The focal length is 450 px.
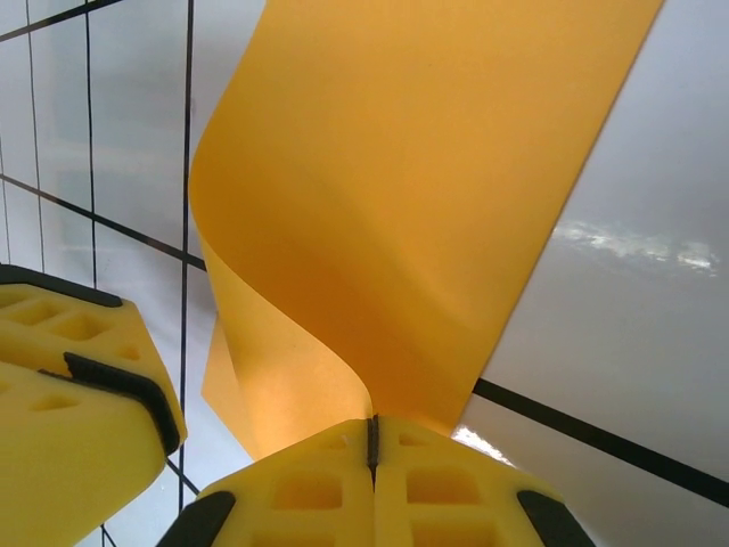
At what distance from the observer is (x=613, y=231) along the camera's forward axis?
76 millimetres

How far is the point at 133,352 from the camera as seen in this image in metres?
0.094

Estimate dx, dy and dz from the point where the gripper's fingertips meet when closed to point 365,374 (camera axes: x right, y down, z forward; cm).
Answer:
(-0.2, -1.0, 2.4)

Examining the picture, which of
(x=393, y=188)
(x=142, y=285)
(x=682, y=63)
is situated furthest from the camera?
(x=142, y=285)

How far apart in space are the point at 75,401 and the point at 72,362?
1.4 centimetres

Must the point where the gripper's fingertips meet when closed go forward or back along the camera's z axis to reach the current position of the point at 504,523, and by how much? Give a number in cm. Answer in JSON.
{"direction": "back", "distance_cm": 3.7}

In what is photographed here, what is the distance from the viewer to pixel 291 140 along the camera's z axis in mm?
125

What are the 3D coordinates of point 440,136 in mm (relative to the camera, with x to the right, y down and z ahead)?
(16, -30, 96)

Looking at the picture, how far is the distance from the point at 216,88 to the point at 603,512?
156 millimetres

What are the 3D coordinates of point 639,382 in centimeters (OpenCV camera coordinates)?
(4.7, 1.8, 7.6)

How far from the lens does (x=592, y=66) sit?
7.5cm

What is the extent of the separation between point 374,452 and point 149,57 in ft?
0.586

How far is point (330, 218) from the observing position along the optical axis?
0.390 feet

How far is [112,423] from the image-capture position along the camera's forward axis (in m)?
0.074

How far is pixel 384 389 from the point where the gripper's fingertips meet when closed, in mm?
22

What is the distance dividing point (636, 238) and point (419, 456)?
5.1 cm

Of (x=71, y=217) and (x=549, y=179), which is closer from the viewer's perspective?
(x=549, y=179)

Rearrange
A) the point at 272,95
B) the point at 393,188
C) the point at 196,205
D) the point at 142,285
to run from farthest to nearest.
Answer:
the point at 142,285 → the point at 196,205 → the point at 272,95 → the point at 393,188

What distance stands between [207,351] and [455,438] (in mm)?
107

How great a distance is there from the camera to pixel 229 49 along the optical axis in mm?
142

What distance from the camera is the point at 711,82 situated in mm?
65

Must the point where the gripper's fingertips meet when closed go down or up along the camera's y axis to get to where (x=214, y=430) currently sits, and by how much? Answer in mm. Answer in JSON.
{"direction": "down", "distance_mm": 25}

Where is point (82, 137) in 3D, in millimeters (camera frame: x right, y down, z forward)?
(-149, -75, 236)

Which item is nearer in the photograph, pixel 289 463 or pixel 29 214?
pixel 289 463

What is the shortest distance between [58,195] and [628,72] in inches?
12.05

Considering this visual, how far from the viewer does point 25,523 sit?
6.9 cm

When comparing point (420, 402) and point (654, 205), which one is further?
point (420, 402)
